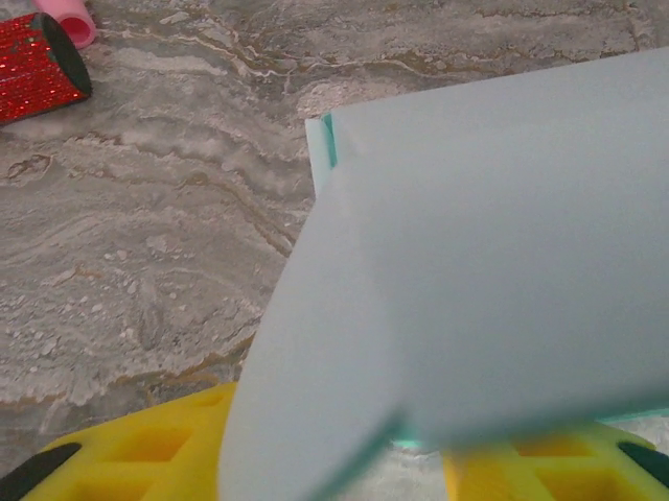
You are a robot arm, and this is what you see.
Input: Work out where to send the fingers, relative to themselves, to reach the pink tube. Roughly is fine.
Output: Left by 143mm / up by 87mm / forward by 181mm
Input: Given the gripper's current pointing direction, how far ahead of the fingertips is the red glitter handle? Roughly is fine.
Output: Around 131mm
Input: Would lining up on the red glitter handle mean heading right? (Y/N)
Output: N
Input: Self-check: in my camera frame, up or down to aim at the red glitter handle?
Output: Up
